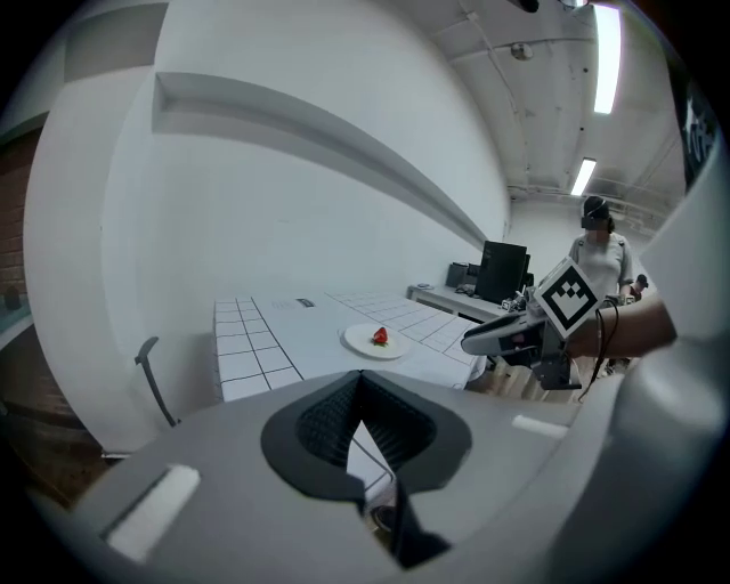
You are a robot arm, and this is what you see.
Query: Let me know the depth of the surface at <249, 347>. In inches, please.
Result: Looks like 11.1 in.
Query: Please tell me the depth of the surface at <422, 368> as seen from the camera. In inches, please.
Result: Maybe 12.2 in.
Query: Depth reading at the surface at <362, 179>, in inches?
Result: The camera is 30.9 in from the surface at <362, 179>.
